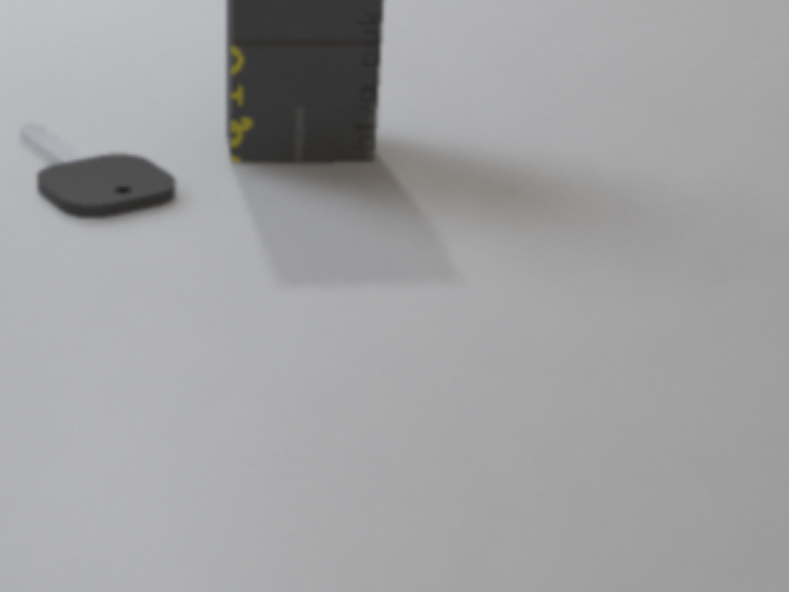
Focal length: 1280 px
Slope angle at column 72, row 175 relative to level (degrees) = 2
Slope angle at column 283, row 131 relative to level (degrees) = 90
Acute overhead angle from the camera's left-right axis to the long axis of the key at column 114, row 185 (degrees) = 52
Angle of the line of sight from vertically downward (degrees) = 63
